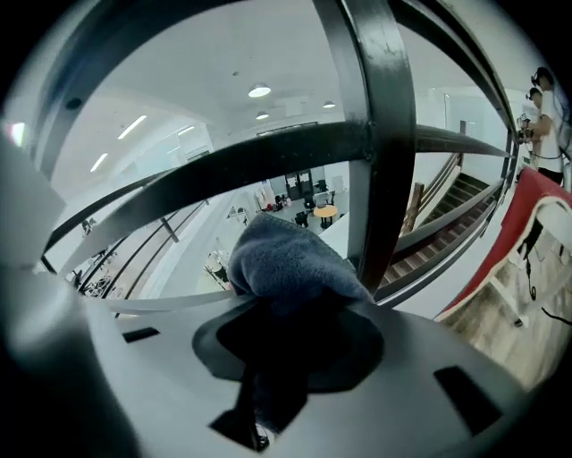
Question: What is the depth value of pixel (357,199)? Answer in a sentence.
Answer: Relative to the camera, pixel (357,199) sits at a depth of 147 mm.

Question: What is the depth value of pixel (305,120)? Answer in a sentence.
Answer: Relative to the camera, pixel (305,120) sits at a depth of 6319 mm.

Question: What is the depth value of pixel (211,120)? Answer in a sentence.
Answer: Relative to the camera, pixel (211,120) sits at a depth of 3358 mm.

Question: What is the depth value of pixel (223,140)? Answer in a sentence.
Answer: Relative to the camera, pixel (223,140) sits at a depth of 5208 mm.

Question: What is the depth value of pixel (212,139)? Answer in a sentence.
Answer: Relative to the camera, pixel (212,139) sits at a depth of 3947 mm.

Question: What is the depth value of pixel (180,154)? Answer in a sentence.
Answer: Relative to the camera, pixel (180,154) sits at a depth of 3832 mm.

